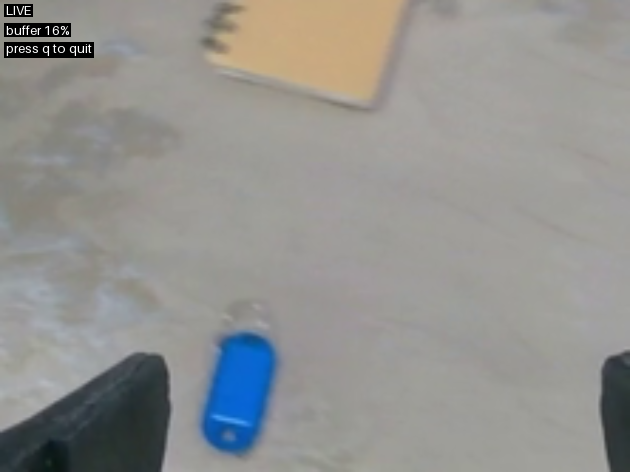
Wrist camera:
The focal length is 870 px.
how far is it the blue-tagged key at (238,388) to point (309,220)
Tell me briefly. Approximately 8.4 cm.
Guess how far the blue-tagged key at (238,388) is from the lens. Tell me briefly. Depth: 34.0 cm.
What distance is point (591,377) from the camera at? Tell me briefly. Roughly 34.8 cm.
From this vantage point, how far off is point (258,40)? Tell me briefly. It's about 42.0 cm away.
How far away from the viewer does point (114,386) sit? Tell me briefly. About 12.6 cm from the camera.
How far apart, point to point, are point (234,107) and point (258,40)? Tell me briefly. approx 3.5 cm
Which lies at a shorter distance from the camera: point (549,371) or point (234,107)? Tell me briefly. Closer: point (549,371)
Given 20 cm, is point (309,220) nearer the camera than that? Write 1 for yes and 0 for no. 0
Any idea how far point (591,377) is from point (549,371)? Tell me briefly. 1.8 cm
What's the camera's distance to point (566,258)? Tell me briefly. 37.5 cm, roughly.
